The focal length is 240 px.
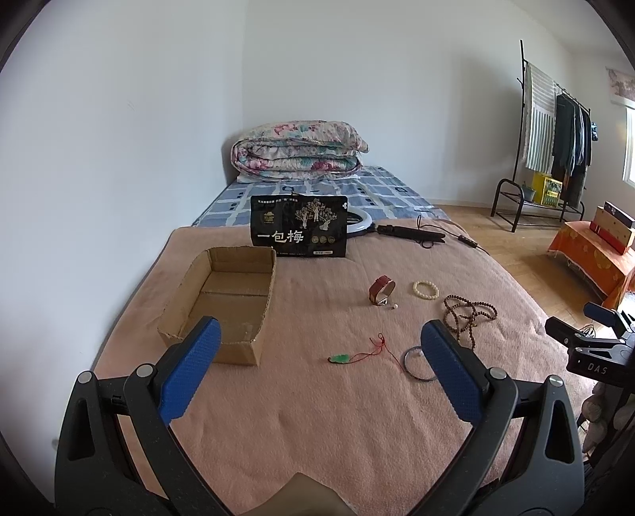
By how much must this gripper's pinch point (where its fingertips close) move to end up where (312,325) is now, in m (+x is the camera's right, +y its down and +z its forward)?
(-0.009, 0.097, 0.285)

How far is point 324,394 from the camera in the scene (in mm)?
300

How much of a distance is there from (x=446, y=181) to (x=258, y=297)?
6.578 feet

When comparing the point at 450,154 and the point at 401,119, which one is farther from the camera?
the point at 450,154

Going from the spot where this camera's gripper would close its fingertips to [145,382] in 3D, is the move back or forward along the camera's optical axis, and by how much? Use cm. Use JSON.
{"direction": "back", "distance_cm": 7.2}

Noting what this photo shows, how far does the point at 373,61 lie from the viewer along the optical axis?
4.468ft

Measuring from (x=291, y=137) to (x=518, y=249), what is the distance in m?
1.653

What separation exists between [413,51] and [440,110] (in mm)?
534

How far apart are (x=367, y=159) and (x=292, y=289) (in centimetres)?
153.5

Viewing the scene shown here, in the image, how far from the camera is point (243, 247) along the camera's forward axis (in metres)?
0.523

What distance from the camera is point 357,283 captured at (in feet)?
1.713

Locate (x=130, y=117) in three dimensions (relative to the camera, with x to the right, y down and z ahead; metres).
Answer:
(-0.457, -0.323, 0.398)

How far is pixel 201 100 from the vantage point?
80.6 cm

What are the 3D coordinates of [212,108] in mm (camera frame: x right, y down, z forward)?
(-501, -672, 947)

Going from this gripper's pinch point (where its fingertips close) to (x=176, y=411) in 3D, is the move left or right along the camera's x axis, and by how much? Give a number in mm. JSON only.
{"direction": "left", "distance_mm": 51}

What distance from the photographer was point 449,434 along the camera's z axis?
0.224 m

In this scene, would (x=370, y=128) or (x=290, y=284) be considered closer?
(x=290, y=284)

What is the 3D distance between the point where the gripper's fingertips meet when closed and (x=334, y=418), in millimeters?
232

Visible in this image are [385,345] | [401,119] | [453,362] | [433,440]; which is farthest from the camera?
[401,119]

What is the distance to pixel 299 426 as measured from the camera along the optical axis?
25.6 cm

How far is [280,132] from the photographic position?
115.8 centimetres

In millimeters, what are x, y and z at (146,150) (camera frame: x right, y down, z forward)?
(-463, -269, 501)

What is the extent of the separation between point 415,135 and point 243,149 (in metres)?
1.319

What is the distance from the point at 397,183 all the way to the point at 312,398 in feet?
4.212

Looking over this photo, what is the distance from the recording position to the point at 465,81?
140.8cm

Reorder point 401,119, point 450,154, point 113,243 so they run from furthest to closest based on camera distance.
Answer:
point 450,154
point 401,119
point 113,243

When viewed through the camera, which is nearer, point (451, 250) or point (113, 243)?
point (113, 243)
